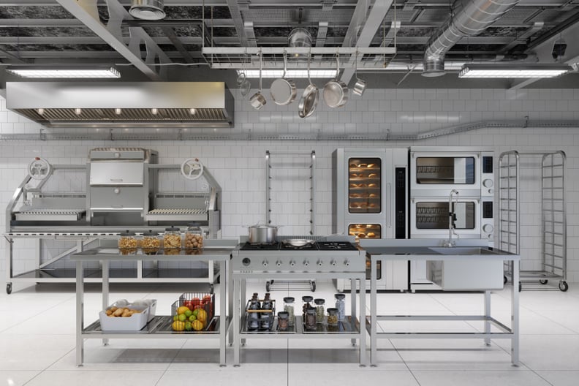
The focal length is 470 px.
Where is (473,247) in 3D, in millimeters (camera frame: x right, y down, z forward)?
(1622, 481, 4117)

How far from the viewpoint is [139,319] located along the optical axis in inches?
149

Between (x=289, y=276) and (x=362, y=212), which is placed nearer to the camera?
(x=289, y=276)

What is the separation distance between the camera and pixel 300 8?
15.9ft

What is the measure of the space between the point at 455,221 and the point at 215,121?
378cm

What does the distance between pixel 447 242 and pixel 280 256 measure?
1.58m

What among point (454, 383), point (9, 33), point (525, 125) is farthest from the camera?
point (525, 125)

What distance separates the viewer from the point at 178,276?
6.25 m

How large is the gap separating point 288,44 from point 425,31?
5.61 feet

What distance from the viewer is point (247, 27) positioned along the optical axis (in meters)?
5.12

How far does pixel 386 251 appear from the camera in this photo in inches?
154

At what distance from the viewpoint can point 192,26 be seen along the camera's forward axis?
5508mm

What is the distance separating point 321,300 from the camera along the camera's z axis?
152 inches

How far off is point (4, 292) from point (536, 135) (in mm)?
8158

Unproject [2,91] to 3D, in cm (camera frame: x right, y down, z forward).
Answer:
(-436, -155, 709)

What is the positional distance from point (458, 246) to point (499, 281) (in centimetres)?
55

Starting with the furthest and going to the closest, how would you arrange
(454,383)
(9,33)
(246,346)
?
(9,33) > (246,346) > (454,383)

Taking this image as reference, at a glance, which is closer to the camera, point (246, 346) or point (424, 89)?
point (246, 346)

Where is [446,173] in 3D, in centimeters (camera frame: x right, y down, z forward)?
(224, -28, 668)

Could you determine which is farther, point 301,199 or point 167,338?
point 301,199

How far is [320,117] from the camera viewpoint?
285 inches

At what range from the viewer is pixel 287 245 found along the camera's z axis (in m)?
3.93

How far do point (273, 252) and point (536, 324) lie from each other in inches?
122
